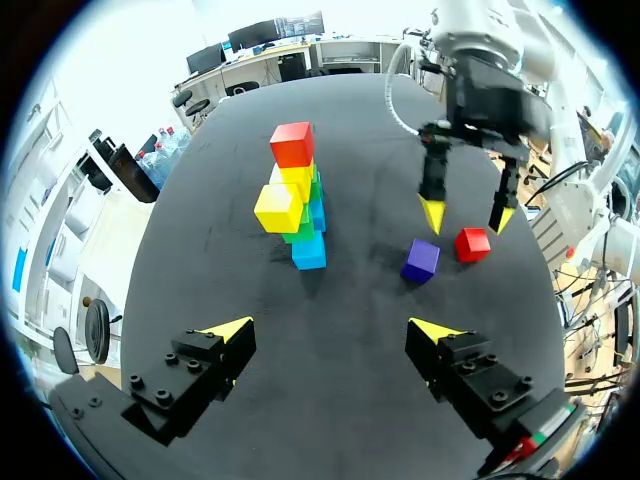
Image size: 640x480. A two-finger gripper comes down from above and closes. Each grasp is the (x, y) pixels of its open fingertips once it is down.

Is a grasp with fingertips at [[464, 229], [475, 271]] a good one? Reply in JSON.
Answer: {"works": true}

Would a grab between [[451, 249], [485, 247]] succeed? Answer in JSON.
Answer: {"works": true}

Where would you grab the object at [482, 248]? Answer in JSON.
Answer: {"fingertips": [[463, 224], [468, 277]]}

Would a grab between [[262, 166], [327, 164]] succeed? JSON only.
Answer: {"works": true}

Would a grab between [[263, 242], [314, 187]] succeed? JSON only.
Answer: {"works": false, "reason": "finger_hits_object"}

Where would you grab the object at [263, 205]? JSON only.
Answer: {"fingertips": [[245, 202], [324, 148]]}

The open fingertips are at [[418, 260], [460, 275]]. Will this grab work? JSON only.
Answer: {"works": false, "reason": "finger_hits_object"}

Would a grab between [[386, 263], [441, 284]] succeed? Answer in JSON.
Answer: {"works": true}

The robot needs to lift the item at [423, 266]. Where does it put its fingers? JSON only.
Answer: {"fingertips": [[395, 256], [439, 273]]}

